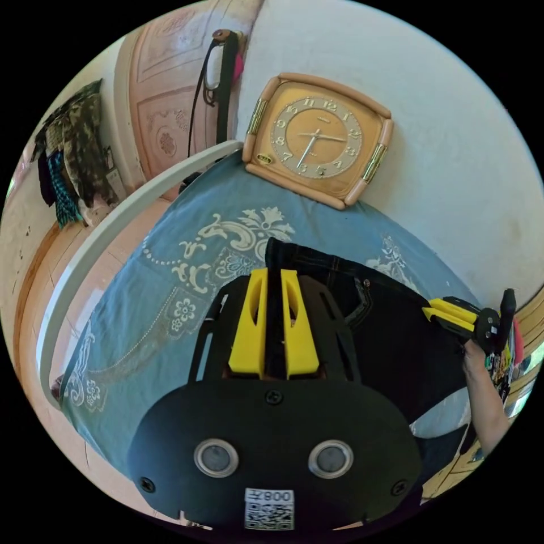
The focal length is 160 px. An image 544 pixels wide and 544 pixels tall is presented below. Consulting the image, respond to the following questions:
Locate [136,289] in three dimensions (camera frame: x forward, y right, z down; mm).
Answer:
(201, -221, 22)

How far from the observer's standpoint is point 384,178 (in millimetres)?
373

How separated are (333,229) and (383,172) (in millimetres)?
294

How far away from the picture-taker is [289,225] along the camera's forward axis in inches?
13.00

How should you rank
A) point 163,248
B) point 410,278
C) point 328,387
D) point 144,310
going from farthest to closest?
point 410,278 > point 163,248 > point 144,310 > point 328,387

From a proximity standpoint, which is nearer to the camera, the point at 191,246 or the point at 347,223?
the point at 191,246

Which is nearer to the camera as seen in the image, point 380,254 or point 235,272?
point 235,272

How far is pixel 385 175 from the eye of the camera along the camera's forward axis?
0.37 metres

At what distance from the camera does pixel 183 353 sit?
181mm

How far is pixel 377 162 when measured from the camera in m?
0.29

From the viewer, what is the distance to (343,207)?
0.39m

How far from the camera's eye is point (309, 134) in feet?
1.03

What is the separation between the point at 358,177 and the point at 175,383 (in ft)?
1.84

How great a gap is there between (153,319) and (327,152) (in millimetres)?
527

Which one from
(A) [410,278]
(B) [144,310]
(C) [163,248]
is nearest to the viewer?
(B) [144,310]

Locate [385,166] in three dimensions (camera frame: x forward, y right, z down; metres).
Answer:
(0.345, 0.344, -0.334)

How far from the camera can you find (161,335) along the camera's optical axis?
0.602 feet

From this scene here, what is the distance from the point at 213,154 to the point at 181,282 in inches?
11.85

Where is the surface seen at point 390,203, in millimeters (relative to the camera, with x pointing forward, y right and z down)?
(425, 400, -247)

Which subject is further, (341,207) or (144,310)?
(341,207)

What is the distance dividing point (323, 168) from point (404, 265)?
35.2cm

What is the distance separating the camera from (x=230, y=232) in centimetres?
29.1

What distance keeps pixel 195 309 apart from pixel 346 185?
45.1 cm
